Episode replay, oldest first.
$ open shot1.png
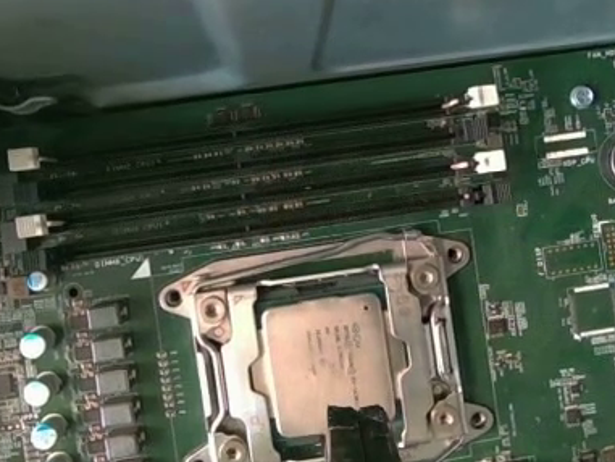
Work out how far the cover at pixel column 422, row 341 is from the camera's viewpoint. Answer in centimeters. Measured from the camera, the cover at pixel column 422, row 341 is 20.8 centimeters away.
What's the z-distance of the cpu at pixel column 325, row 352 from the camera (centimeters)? Measured from the camera, the cpu at pixel column 325, row 352 is 20.6 centimeters away.
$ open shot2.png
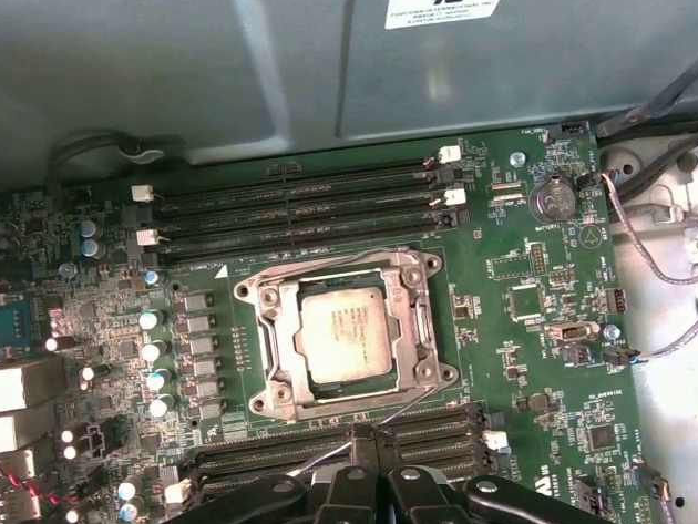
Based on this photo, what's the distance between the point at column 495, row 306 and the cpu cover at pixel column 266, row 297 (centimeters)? The actual distance between the point at column 495, row 306 and the cpu cover at pixel column 266, row 297 is close to 11.4 centimeters.
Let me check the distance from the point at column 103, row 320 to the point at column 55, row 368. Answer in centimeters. The distance of the point at column 103, row 320 from the point at column 55, row 368 is about 2.9 centimeters.
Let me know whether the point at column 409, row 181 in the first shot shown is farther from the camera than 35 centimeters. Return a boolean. false
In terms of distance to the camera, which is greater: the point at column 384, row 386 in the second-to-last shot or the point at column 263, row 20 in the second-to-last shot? Of the point at column 384, row 386 in the second-to-last shot and the point at column 263, row 20 in the second-to-last shot, the camera is farther from the point at column 384, row 386 in the second-to-last shot.
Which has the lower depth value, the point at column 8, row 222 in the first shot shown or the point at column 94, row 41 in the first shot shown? Between the point at column 8, row 222 in the first shot shown and the point at column 94, row 41 in the first shot shown, the lens is nearest to the point at column 94, row 41 in the first shot shown.
